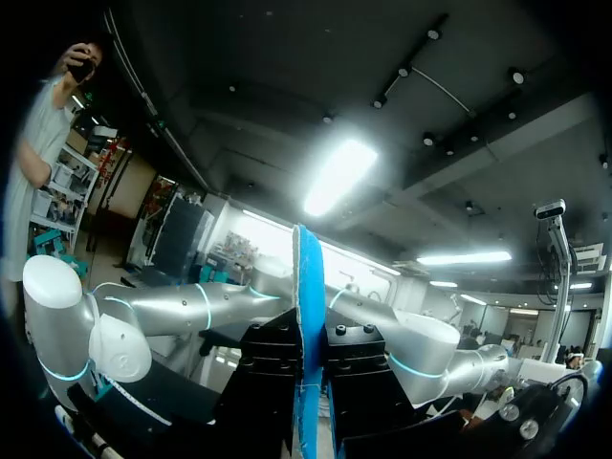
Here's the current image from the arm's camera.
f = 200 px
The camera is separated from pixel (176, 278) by 1.42 m.
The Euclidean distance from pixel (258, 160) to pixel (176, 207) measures 3.13 m.
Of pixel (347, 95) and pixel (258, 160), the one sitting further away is pixel (258, 160).
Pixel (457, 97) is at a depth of 1.21 m.
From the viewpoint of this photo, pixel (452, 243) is 4.05 m away.
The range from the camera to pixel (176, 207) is 1.51 m.
